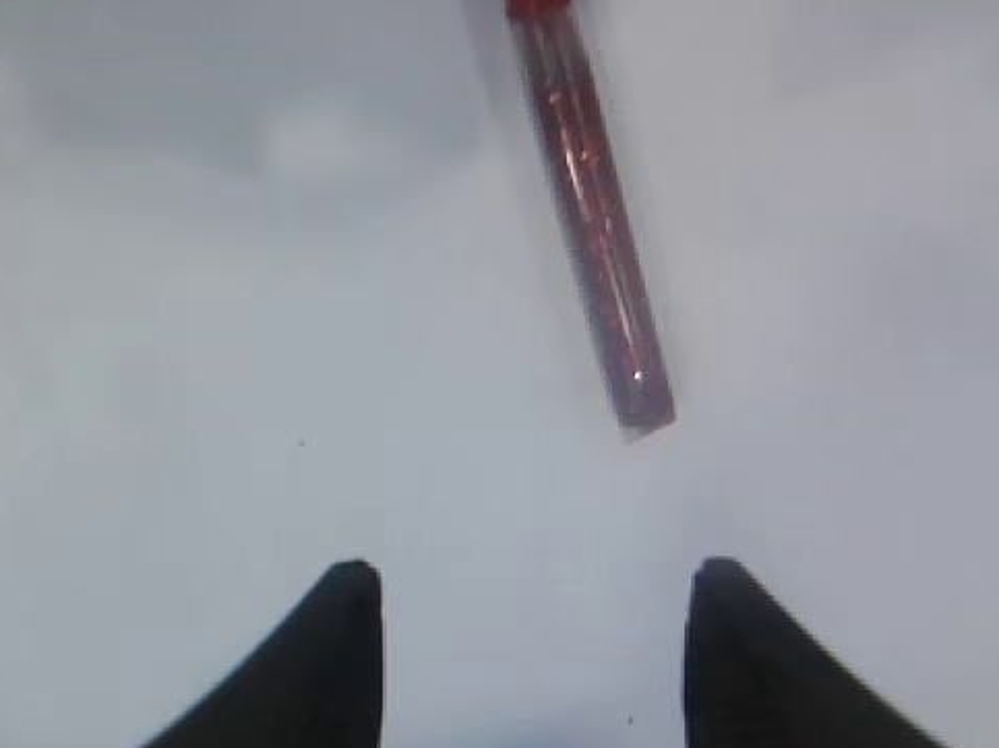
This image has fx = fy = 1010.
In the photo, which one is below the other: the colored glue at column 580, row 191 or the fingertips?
In the photo, the fingertips are below the colored glue at column 580, row 191.
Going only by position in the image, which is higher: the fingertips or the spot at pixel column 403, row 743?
In the image, the fingertips appear higher than the spot at pixel column 403, row 743.
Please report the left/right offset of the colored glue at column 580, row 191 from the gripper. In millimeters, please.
About 11 mm to the right, I think.
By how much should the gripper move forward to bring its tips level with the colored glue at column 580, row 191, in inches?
The colored glue at column 580, row 191: 4.7 in.
